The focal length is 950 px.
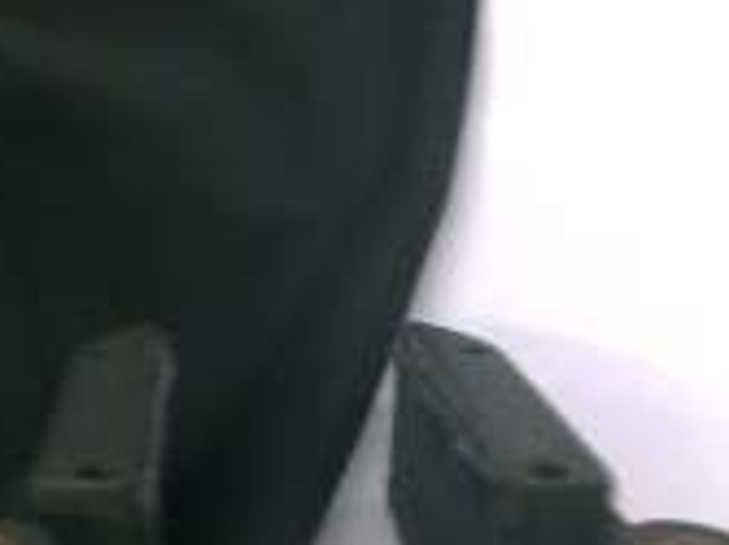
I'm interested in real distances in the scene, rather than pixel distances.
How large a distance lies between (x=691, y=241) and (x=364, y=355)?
0.194 ft

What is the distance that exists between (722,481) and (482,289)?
0.136 ft

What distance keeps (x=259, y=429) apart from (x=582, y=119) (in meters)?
0.08

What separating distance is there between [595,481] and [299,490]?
0.05m

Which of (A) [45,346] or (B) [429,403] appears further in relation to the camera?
(A) [45,346]

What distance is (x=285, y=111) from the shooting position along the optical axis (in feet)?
0.48

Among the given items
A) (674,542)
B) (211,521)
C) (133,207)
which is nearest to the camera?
(674,542)

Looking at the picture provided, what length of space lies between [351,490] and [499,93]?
7.5 cm

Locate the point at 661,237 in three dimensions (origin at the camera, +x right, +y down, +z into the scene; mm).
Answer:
(44, -5, 154)

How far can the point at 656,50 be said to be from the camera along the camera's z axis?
6.71 inches

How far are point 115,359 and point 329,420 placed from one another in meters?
0.04

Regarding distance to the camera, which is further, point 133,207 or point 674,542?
point 133,207

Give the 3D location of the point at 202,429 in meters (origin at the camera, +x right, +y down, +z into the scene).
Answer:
(-0.021, 0.020, 0.121)

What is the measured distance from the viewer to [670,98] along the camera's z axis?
16.6 cm

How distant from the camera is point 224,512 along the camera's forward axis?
11.5 centimetres

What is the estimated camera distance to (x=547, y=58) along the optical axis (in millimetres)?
168

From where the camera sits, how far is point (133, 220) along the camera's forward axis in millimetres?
139

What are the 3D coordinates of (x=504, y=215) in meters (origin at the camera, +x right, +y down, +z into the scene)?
(0.020, -0.008, 0.148)

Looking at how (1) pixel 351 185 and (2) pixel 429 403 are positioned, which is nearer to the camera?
(2) pixel 429 403

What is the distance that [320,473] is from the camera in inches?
4.60

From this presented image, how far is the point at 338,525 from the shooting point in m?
0.12

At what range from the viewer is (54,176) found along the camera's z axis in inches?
5.68

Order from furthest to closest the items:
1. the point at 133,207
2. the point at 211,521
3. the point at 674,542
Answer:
1. the point at 133,207
2. the point at 211,521
3. the point at 674,542
